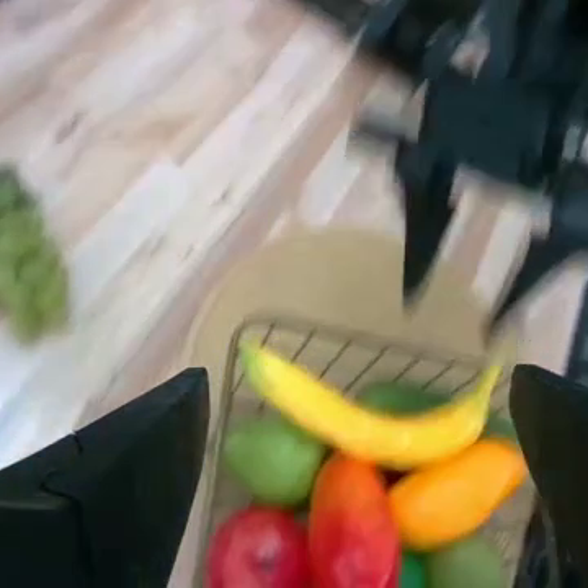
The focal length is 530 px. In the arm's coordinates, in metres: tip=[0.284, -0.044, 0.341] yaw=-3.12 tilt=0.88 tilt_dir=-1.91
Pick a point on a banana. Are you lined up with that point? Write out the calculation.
Banana: at (399, 441)
Going straight down, the gripper lands at: (146, 513)
Offset right in the picture ≈ 0.150 m
Offset up in the picture ≈ 0.043 m
Picture right, in the arm's axes = (cos(yaw), sin(yaw)) = (cos(-3.12), sin(-3.12)) = (-1.000, -0.022)
Picture up, in the arm's axes = (-sin(yaw), cos(yaw)) = (0.022, -1.000)
Move = offset right · picture right + offset up · picture up = 0.150 · (-1.000, -0.022) + 0.043 · (0.022, -1.000) = (-0.149, -0.046) m
New position = tip + move = (0.284, -0.044) + (-0.149, -0.046) = (0.135, -0.090) m
Distance to move = √((-0.149)² + (-0.046)²) = 0.156 m
Lined up (within 0.02 m)? 0.156 ≥ 0.02, so no
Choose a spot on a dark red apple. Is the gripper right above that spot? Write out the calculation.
Dark red apple: at (258, 549)
Going straight down, the gripper lands at: (146, 513)
Offset right in the picture ≈ 0.065 m
Offset up in the picture ≈ -0.025 m
Picture right, in the arm's axes = (cos(yaw), sin(yaw)) = (cos(-3.12), sin(-3.12)) = (-1.000, -0.022)
Picture up, in the arm's axes = (-sin(yaw), cos(yaw)) = (0.022, -1.000)
Move = offset right · picture right + offset up · picture up = 0.065 · (-1.000, -0.022) + (-0.025) · (0.022, -1.000) = (-0.066, 0.024) m
New position = tip + move = (0.284, -0.044) + (-0.066, 0.024) = (0.218, -0.020) m
Distance to move = √((-0.066)² + 0.024²) = 0.070 m
Lined up (within 0.02 m)? 0.070 ≥ 0.02, so no
